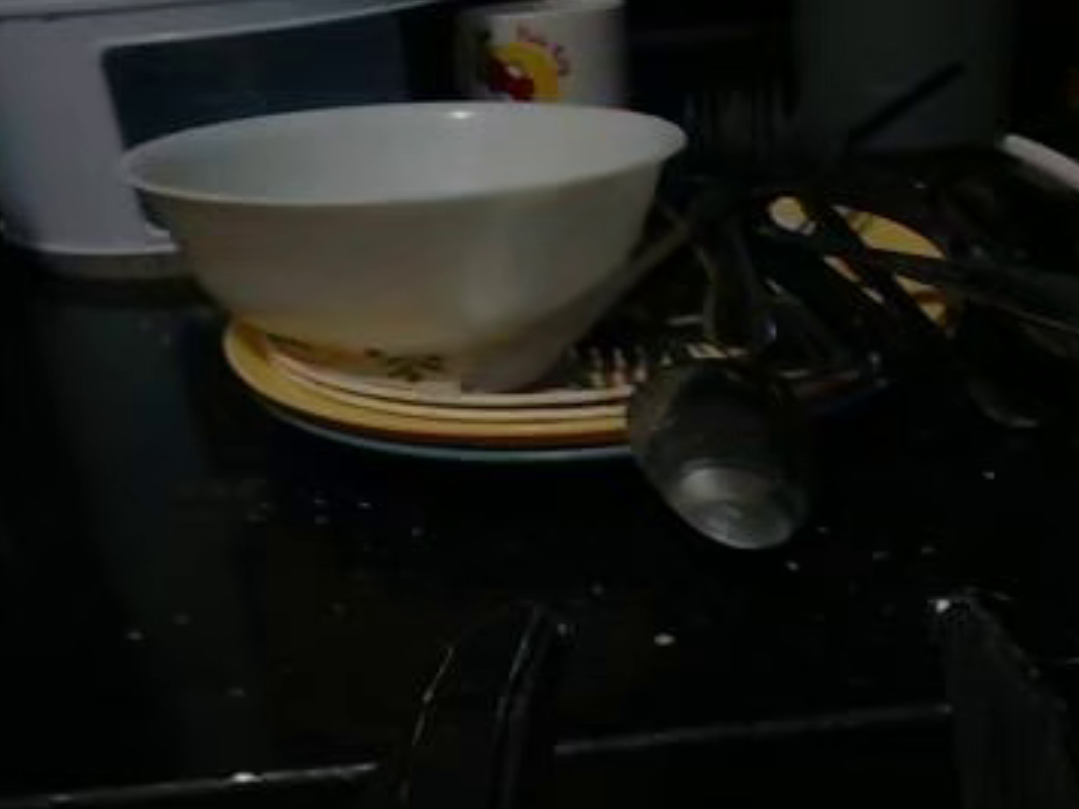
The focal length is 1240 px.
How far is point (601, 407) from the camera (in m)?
0.282
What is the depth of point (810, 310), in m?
0.315
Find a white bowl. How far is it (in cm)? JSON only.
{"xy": [395, 228], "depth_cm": 28.5}
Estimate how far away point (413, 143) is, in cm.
41.6
